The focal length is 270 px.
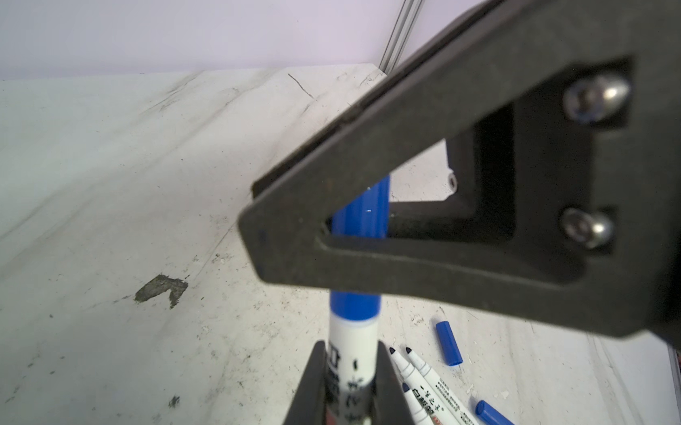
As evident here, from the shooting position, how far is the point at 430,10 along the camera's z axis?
59.2 cm

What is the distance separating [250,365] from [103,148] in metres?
0.24

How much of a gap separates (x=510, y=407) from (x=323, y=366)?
26.2 cm

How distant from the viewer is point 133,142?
0.28 meters

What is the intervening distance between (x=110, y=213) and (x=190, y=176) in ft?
0.24

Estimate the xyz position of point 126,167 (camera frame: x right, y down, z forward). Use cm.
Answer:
(-20.2, -4.0, 26.6)

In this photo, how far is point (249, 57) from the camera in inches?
17.27

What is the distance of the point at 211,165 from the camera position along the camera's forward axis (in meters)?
0.30

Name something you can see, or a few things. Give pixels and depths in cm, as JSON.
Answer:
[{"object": "blue cap", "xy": [358, 225], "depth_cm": 6.2}]

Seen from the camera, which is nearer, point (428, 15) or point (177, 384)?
point (177, 384)

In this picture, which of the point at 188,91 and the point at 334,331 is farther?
the point at 188,91

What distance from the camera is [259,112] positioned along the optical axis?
386 mm

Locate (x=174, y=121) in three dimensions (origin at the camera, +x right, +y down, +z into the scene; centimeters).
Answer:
(-19.1, -9.8, 32.0)

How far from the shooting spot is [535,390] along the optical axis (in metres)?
0.27

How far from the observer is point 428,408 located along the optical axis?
8.44 inches

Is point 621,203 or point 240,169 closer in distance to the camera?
point 621,203

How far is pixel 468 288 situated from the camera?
0.05 m
